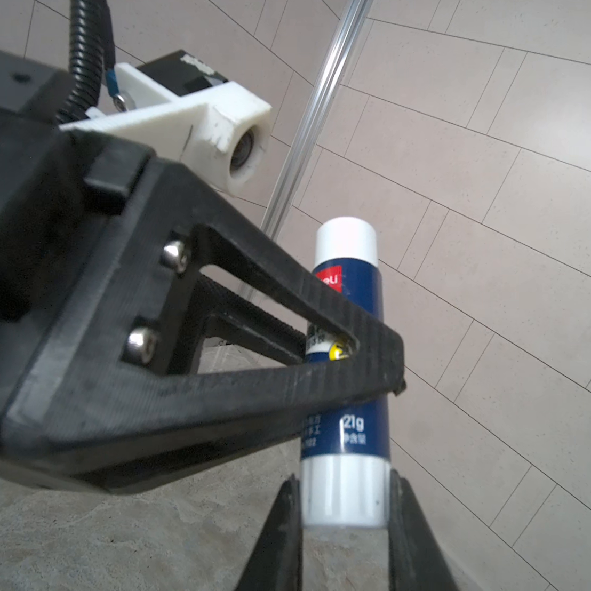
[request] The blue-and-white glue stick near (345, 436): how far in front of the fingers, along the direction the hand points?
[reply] It's 0.6 cm.
